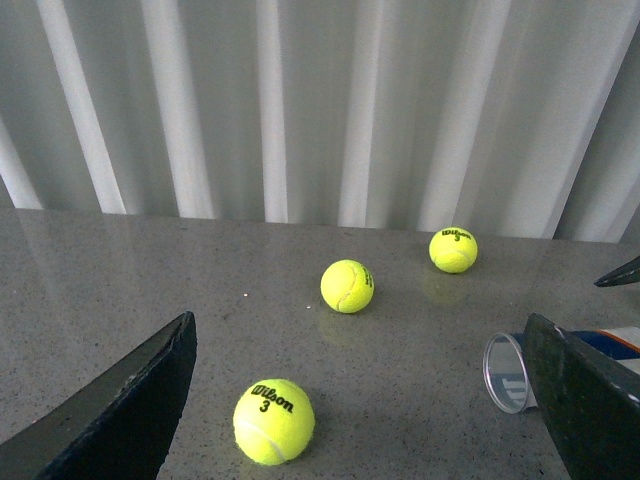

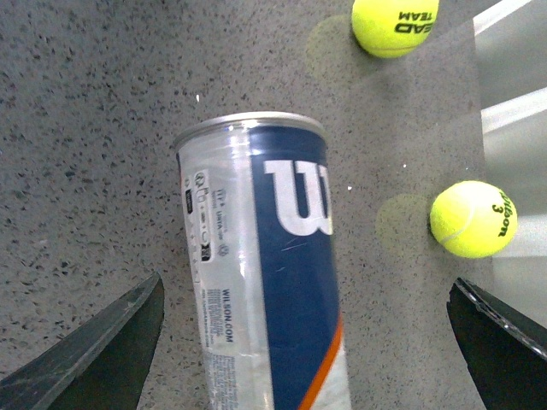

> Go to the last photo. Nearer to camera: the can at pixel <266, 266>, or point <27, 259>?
The can at pixel <266, 266>
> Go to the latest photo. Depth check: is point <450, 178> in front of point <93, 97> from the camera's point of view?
No
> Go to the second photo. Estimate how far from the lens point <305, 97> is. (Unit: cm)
26 cm
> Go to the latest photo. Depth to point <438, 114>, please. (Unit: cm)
37 cm
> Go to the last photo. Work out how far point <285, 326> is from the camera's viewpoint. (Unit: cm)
12 cm
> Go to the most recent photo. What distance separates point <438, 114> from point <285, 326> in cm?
34 cm
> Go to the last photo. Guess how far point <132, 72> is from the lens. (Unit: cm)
19 cm
